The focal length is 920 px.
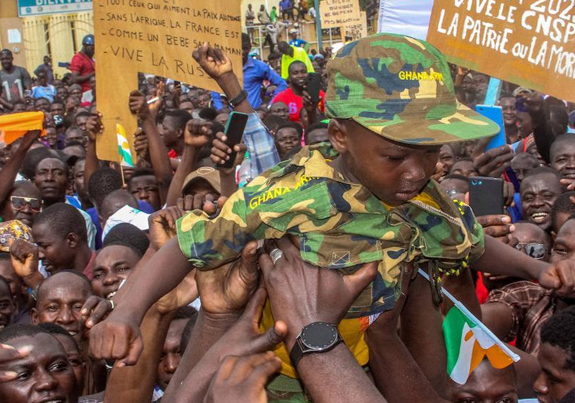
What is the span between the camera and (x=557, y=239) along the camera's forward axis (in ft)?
14.2

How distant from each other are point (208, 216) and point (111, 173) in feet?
15.2

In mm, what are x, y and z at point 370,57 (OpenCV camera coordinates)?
(229, -397, 2546)

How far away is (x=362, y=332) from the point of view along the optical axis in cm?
261

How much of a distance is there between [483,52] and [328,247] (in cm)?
450

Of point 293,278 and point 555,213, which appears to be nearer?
point 293,278

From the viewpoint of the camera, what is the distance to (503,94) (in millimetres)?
10853

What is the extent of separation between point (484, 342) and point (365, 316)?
0.55 meters

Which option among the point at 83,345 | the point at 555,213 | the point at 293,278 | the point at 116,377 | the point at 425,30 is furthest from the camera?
the point at 425,30

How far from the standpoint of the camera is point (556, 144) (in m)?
6.72

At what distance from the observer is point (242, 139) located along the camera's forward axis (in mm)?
5071

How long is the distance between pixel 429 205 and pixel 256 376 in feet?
2.66

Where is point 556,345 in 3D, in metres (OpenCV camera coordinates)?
(1.01, 0.54, 3.47)

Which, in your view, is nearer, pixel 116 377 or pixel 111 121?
pixel 116 377

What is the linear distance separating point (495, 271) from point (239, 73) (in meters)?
3.70

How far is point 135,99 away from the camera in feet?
21.4

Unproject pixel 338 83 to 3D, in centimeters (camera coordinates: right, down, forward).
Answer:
(14, -33, 259)

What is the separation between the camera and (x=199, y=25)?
680cm

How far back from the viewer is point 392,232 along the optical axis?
2573mm

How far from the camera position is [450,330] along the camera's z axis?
301cm

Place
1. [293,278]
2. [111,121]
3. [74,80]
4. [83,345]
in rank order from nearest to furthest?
[293,278] → [83,345] → [111,121] → [74,80]

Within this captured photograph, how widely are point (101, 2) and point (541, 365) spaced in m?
4.29

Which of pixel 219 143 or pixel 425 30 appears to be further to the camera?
pixel 425 30
